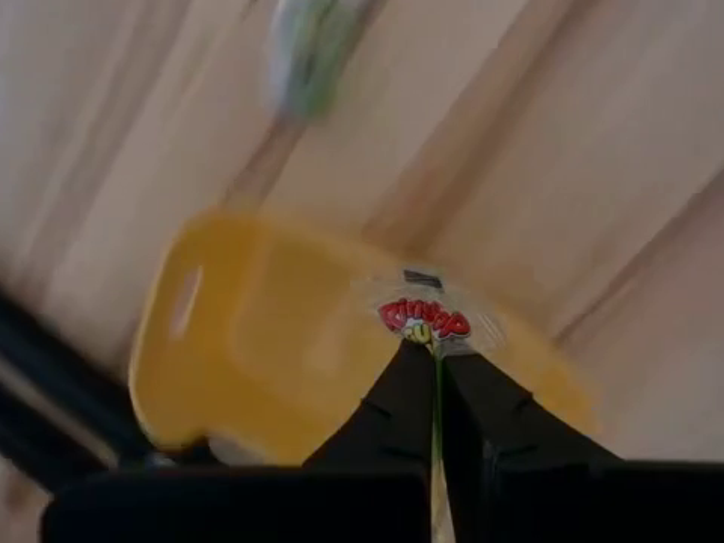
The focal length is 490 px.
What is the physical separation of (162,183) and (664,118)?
0.697 feet

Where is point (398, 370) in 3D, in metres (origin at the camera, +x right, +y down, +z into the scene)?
(0.007, 0.018, 0.086)

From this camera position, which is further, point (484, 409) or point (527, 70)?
point (527, 70)

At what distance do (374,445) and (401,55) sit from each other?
0.170 meters

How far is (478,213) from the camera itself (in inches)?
7.89

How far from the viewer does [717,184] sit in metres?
0.177

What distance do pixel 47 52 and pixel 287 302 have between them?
15.9 cm

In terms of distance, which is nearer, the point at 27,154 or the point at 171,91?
the point at 171,91

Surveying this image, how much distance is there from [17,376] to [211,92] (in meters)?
0.186

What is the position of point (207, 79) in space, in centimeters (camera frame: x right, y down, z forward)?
(-6.7, -8.3, 21.3)

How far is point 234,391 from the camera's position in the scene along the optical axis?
22.0cm

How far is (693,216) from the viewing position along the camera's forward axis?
18.2cm

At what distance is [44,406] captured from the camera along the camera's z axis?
0.870ft

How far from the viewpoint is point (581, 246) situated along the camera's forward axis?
7.64 inches

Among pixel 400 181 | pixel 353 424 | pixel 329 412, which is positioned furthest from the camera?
pixel 329 412

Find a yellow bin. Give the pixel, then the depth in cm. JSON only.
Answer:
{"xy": [254, 349], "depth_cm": 22.7}

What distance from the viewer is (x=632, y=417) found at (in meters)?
0.206

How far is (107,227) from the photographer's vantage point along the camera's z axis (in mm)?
243
